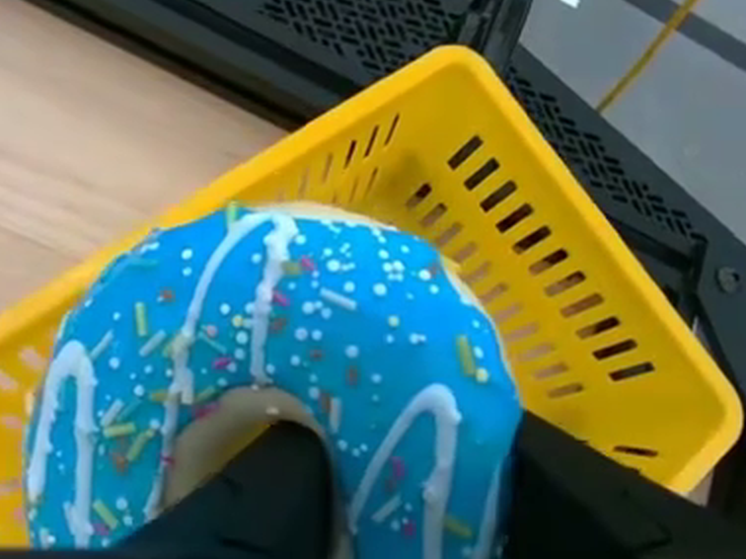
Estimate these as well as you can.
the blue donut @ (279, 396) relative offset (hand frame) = left by 0.7 in, up by 0.6 in, back by 0.7 in
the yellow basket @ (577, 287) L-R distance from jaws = right by 2.0 in
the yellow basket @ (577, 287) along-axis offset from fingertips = 2.4 in
